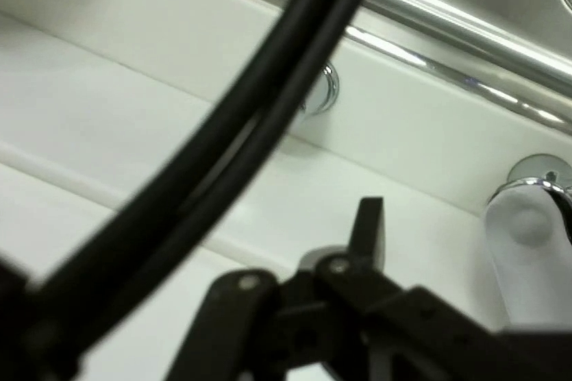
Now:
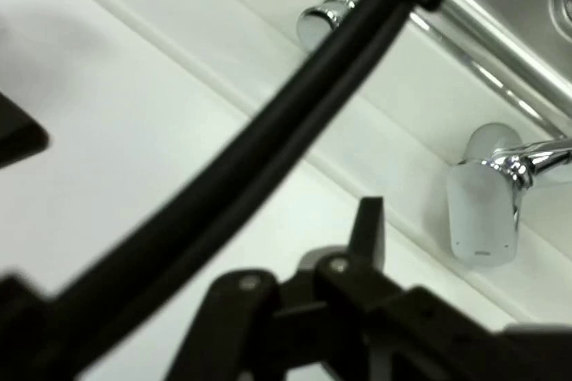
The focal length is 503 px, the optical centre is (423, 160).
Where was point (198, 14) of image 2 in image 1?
[124, 124]
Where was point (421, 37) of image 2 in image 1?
[410, 73]
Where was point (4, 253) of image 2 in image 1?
out of view
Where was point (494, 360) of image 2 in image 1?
on the gripper
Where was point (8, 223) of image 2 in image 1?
out of view
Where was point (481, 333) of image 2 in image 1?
on the gripper
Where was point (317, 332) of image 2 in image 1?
on the gripper
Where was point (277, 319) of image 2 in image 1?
on the gripper
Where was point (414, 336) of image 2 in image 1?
on the gripper
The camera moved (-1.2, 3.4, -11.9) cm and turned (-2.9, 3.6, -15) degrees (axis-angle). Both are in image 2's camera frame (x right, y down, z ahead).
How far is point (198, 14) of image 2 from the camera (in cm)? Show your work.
In image 1: (124, 124)
Lens distortion: small
Corrected for the turn = (124, 124) rotated by (2.9, -3.6, 15) degrees = (101, 12)
Parallax in x = 101 - 198 = -97 px
Pixels from centre = 101 - 423 = -322 px
Depth = (focal length * move right - pixels from centre * move ahead) / parallax = (503 * (-1.2) - (-322) * (-11.9)) / (-97) = (-603.6 - 3831.8) / (-97) = -4435.4 / (-97) = 45.7 cm
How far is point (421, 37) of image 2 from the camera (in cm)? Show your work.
In image 1: (410, 73)
Lens distortion: small
Corrected for the turn = (410, 73) rotated by (2.9, -3.6, 15) degrees = (405, 42)
Parallax in x = 405 - 421 = -16 px
Pixels from centre = 405 - 423 = -18 px
Depth = (focal length * move right - pixels from centre * move ahead) / parallax = (503 * (-1.2) - (-18) * (-11.9)) / (-16) = (-603.6 - 214.2) / (-16) = -817.8 / (-16) = 51.1 cm
